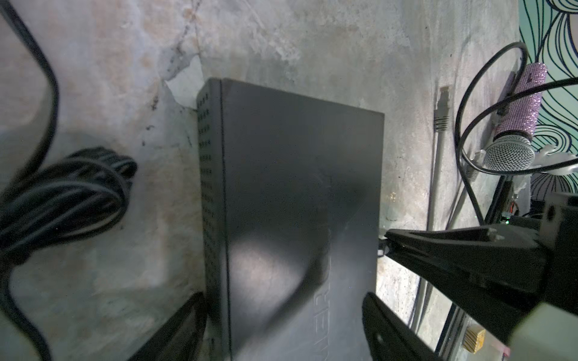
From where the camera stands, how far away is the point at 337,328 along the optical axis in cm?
11.3

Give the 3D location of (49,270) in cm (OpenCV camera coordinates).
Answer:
(-7.9, 2.7, 6.8)

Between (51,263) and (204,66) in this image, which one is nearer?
(51,263)

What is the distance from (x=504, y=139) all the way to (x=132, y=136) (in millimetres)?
441

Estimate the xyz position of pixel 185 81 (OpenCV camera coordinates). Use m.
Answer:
(-0.042, -0.041, 0.085)

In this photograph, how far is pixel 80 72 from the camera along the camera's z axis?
0.068 meters

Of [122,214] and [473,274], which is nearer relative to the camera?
[122,214]

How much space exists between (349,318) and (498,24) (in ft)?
1.455

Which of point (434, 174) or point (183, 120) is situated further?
point (434, 174)

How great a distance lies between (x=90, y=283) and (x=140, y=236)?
0.021 metres

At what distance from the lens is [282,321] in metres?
0.091

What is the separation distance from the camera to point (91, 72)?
6.9 centimetres

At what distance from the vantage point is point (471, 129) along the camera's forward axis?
0.262 metres

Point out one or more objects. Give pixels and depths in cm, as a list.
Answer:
- sparkly microphone (512, 131): 29.9 cm

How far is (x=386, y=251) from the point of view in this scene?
0.515 ft

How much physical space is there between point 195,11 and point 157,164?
62 mm

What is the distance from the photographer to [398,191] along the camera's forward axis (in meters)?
0.187

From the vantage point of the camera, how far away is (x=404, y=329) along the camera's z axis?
0.228ft
